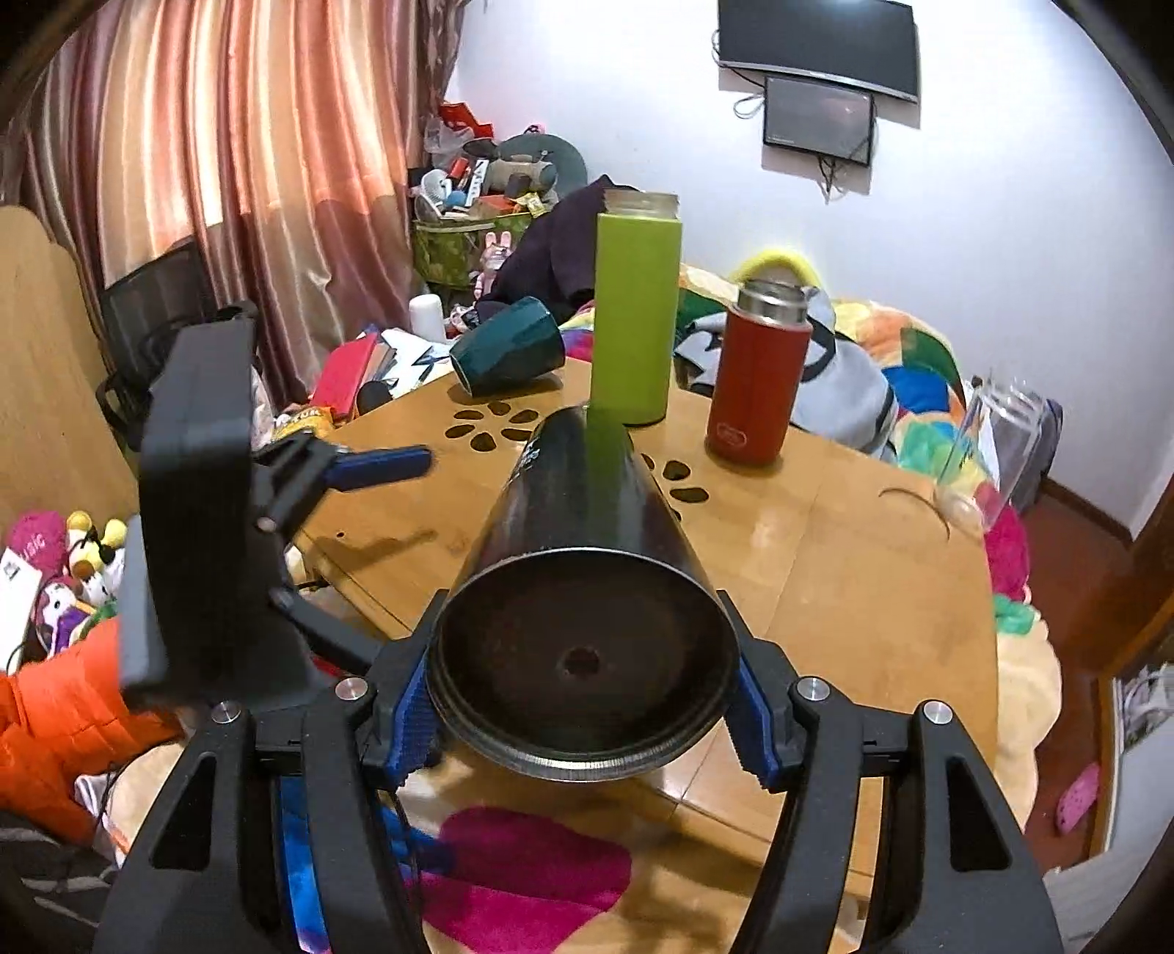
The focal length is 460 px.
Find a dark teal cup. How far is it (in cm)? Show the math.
Position in the image: (507, 352)
Endpoints: (457, 377), (556, 325)
Apparent span = sqrt((556 - 457)**2 + (377 - 325)**2) = 112 px
Real span ~ 9.4 cm
Depth = focal length * real span / apparent span = 460 * 9.4 / 112 = 38.6 cm
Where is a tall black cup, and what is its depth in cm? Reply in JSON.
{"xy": [580, 587], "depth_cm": 9.4}
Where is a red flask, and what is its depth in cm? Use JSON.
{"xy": [760, 381], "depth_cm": 27.5}
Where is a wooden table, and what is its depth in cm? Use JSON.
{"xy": [844, 558], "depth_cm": 23.9}
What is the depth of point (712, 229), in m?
1.529
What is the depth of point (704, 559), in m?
0.240
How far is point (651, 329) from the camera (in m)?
0.309
